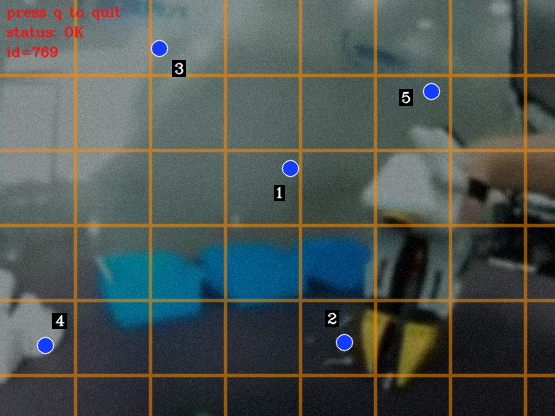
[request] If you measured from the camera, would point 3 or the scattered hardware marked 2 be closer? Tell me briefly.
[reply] The scattered hardware marked 2.
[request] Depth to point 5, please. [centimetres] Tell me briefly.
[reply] Close to 111.2 cm.
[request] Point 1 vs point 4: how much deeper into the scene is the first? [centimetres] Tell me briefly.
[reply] Approximately 58.7 cm.
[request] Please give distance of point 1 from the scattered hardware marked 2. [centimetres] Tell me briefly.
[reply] Best guess: 57.5 cm.
